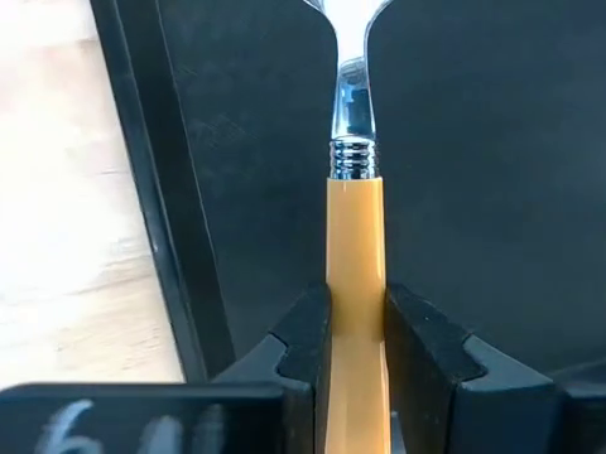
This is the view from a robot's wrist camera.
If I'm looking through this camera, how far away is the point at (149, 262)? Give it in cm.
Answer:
20.3cm
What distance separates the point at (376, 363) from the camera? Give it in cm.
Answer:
9.7cm
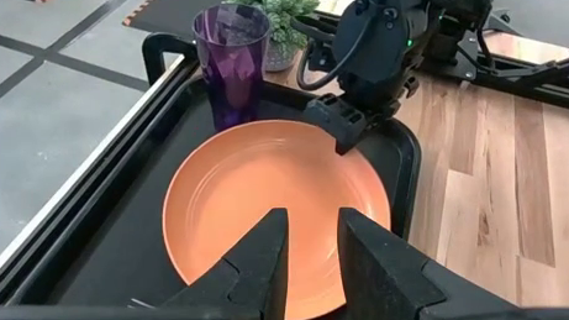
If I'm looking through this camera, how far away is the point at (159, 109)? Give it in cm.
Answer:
56.9cm
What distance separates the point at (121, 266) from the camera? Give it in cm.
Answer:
43.1cm
